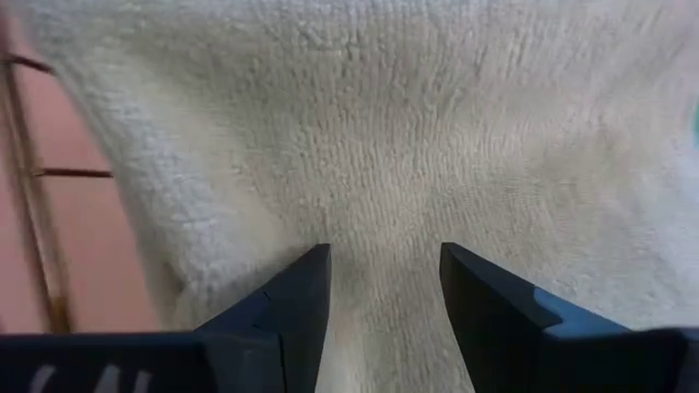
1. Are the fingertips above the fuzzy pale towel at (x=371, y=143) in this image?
No.
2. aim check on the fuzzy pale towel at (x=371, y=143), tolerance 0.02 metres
No.
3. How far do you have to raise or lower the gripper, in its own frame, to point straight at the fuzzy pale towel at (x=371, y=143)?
Up: 30 millimetres.
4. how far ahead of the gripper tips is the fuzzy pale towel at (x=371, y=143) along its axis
Approximately 28 millimetres.
